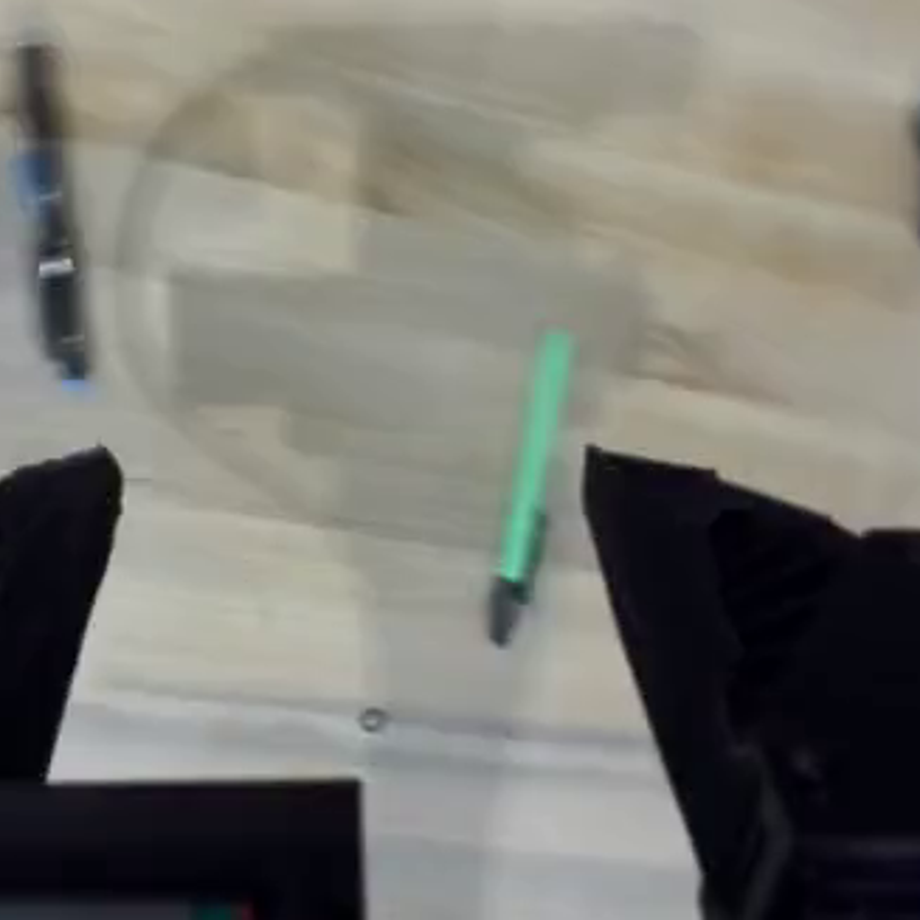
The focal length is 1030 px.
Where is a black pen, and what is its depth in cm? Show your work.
Pixel: (35, 57)
Endpoints: (30, 43), (69, 381)
Span in pixels = √((69 − 30)² + (381 − 43)²) = 340 px
Physical span ≈ 13.0 cm
Depth = focal length × physical span / span in pixels = 1030 × 13.0 / 340 = 39.4 cm
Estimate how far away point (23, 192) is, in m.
0.400
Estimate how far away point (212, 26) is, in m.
0.393
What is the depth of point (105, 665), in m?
0.448
